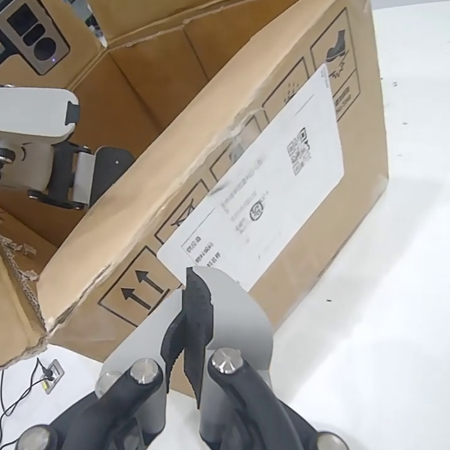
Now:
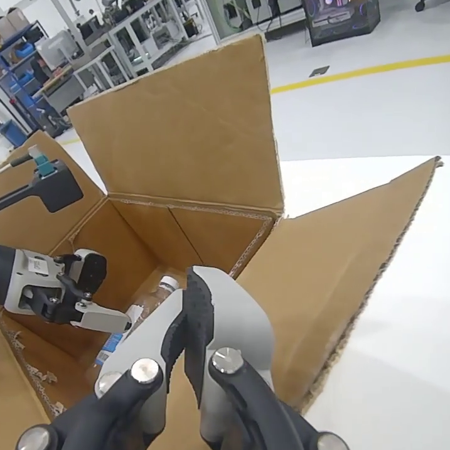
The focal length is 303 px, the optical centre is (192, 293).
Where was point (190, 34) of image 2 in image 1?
out of view
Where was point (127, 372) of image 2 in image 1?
on the gripper
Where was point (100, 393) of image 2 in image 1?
on the gripper
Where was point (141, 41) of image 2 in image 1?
out of view
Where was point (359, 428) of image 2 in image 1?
out of view
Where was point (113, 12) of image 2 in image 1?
out of view
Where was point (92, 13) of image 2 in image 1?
out of view
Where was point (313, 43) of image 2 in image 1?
out of view
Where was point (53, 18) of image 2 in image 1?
out of view
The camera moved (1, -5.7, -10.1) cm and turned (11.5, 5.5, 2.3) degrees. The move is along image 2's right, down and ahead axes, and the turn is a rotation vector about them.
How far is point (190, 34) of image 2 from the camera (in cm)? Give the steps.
Same point in image 1: out of view, so can't triangulate
Depth ≈ 440.6 cm
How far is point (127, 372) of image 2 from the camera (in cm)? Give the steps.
Same point in image 1: it moves with the camera, so can't triangulate
Depth ≈ 8.8 cm
